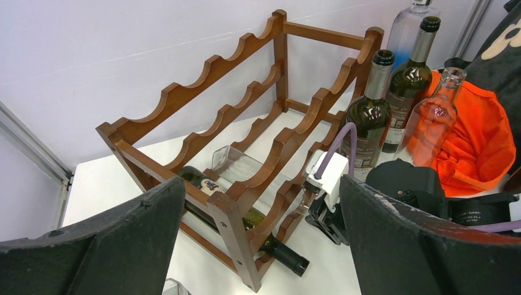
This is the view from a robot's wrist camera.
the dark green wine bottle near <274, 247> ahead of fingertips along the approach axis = 73 millimeters
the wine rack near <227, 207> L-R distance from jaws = left by 34 millimeters
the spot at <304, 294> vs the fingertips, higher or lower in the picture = lower
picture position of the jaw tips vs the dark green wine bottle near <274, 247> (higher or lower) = higher
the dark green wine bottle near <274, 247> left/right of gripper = right
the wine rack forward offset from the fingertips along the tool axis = 38 millimeters
